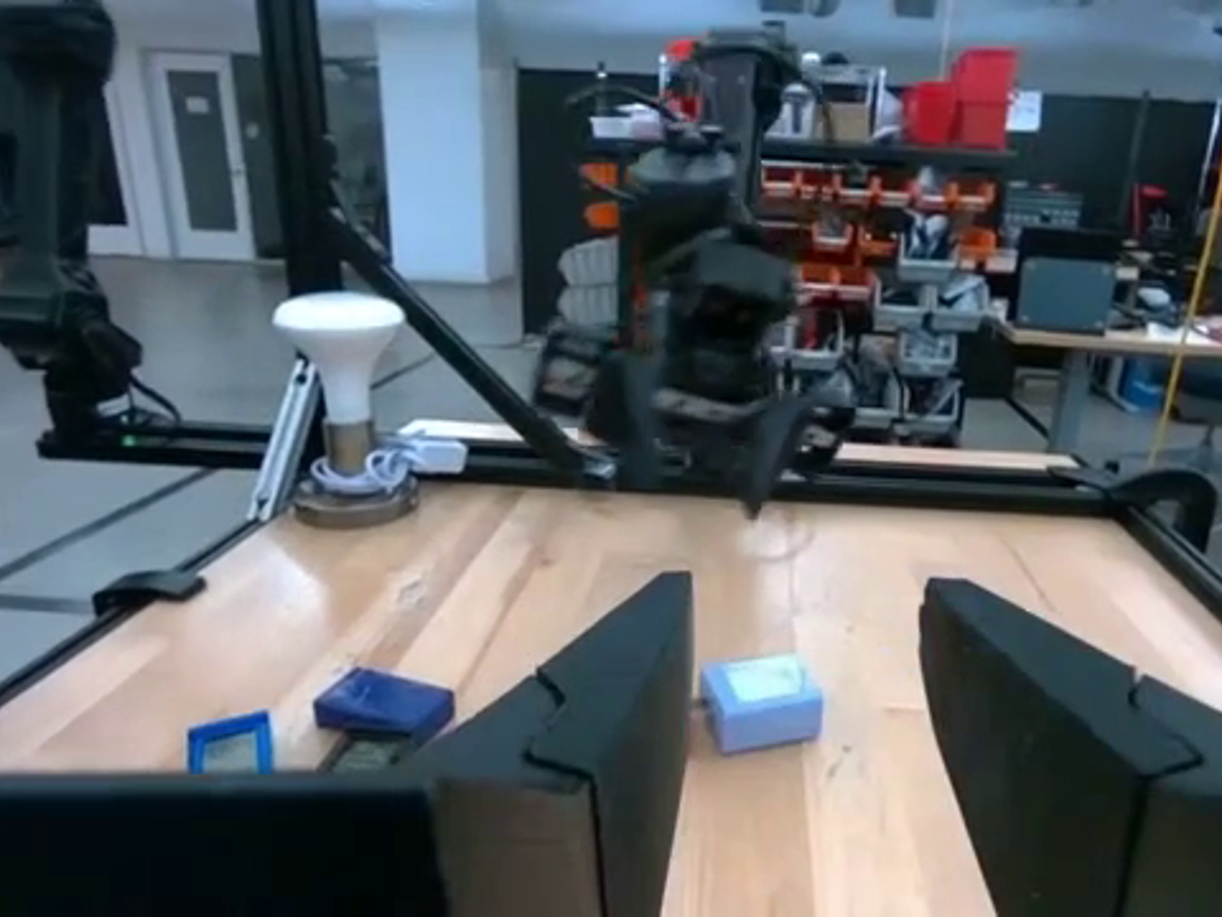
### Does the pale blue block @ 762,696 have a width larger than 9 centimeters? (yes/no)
No.

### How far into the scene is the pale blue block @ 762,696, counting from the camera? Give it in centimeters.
Roughly 42.2 centimeters.

